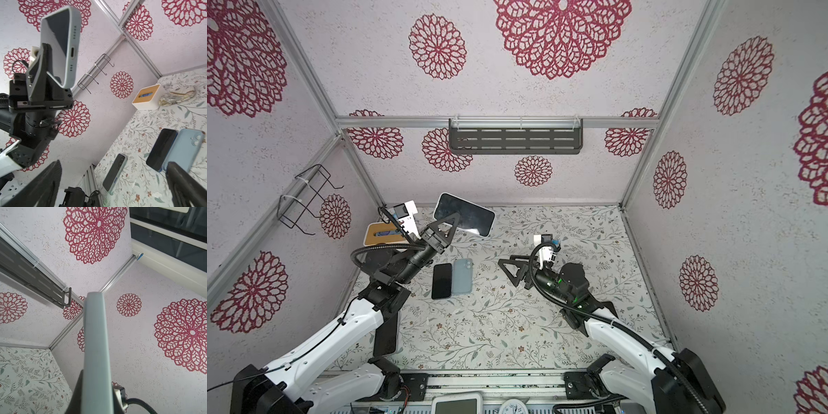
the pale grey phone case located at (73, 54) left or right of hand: Left
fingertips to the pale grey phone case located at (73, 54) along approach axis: 59 millimeters
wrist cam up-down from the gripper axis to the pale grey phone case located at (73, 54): 75 millimeters up
